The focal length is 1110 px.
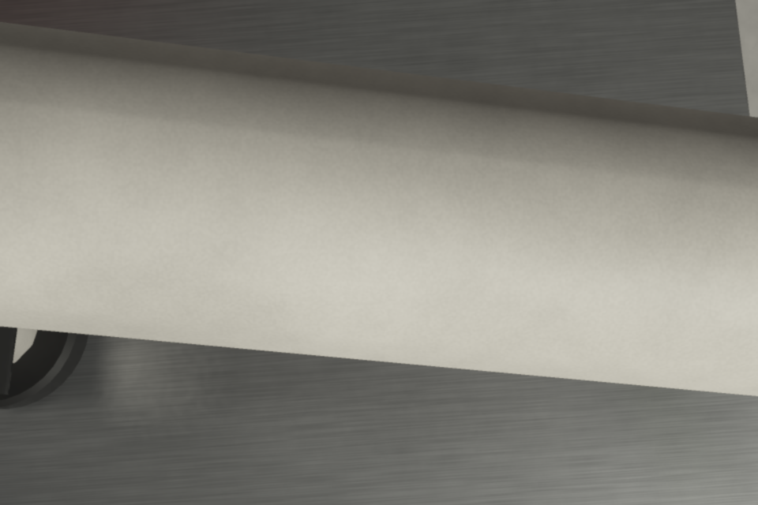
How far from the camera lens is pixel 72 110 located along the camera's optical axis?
0.716ft

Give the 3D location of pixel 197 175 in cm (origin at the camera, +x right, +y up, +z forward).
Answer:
(-3.6, 1.5, 22.0)

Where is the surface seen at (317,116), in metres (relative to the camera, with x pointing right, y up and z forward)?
(-0.013, 0.028, 0.228)

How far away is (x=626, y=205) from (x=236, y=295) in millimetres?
83

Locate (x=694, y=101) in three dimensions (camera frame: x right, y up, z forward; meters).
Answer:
(0.217, 0.104, 0.763)

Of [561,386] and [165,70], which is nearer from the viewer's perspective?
[165,70]

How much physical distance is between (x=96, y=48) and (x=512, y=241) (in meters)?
0.10

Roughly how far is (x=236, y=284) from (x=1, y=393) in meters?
0.45

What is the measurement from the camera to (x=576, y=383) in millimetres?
733

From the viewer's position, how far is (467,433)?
0.73 meters

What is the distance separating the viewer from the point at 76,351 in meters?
0.72

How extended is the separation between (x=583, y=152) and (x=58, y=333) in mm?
541

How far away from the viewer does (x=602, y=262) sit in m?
0.23

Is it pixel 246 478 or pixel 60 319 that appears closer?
pixel 60 319

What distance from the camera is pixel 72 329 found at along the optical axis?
0.24 m

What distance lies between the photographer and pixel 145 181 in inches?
8.59

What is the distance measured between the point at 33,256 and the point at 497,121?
99 mm

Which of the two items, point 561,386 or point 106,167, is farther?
point 561,386

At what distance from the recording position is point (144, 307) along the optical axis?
23.0 cm

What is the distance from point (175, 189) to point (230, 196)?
0.01 metres

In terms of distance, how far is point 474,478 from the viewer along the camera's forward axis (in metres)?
0.72
